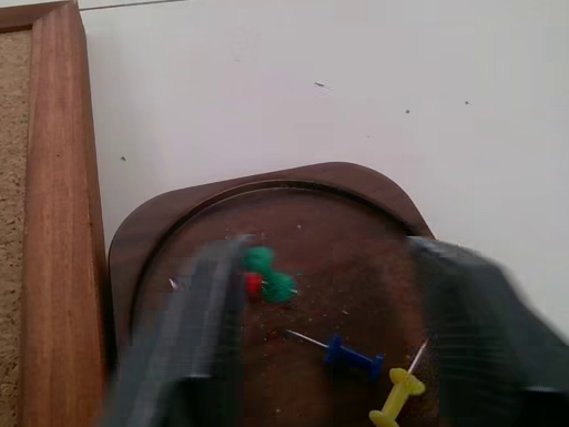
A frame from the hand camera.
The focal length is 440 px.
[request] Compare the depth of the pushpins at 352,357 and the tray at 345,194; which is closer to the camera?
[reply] The pushpins
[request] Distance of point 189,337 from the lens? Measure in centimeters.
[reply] 6.4 centimeters
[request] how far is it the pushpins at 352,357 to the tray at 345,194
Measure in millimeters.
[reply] 54 millimeters
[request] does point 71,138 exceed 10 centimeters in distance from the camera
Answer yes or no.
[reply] Yes
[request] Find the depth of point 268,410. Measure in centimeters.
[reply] 10.4 centimeters
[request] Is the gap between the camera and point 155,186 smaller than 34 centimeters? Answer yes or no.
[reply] Yes
